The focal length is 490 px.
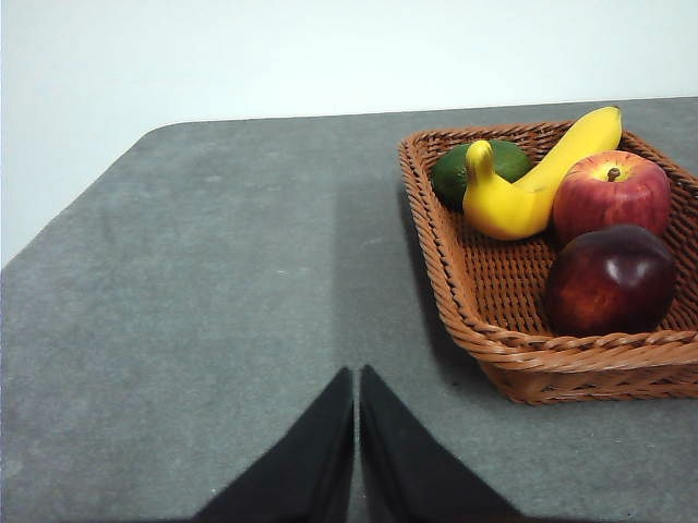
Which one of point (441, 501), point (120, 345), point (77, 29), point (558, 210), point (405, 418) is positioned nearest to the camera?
point (441, 501)

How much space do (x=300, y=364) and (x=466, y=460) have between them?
108mm

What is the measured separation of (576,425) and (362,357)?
0.388 ft

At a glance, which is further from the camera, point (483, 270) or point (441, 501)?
point (483, 270)

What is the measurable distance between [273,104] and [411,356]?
516 mm

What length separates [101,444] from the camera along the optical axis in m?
0.25

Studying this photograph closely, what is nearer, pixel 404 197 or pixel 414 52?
pixel 404 197

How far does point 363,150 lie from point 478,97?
228mm

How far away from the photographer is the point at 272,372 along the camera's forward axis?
0.29m

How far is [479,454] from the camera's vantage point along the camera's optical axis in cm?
23.6

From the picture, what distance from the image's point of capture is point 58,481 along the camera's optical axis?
0.23 m

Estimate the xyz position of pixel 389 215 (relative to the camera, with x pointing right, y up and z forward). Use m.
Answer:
(0.029, 0.043, 0.447)

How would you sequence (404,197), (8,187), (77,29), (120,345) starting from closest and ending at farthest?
(120,345) < (404,197) < (77,29) < (8,187)

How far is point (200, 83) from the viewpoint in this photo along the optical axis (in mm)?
680

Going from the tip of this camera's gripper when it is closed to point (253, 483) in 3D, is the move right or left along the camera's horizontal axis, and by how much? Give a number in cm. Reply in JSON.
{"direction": "left", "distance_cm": 1.7}

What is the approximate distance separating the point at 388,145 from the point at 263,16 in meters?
0.24

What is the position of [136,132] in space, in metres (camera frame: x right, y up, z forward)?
(-0.315, 0.186, 0.712)

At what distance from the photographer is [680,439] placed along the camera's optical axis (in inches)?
9.38

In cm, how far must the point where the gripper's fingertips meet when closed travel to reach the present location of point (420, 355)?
17.6

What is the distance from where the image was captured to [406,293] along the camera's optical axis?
346 mm

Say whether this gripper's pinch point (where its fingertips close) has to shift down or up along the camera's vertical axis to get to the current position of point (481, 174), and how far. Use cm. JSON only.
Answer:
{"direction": "up", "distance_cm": 8.5}

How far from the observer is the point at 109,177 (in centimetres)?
55.1

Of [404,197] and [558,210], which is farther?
[404,197]

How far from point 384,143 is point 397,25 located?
172 mm

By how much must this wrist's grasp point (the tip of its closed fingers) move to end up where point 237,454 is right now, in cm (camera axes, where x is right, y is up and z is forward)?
(-5.9, -6.4, 11.9)

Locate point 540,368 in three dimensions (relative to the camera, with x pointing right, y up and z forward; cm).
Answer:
(7.6, -4.5, 20.7)

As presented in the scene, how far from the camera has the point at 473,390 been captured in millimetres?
269
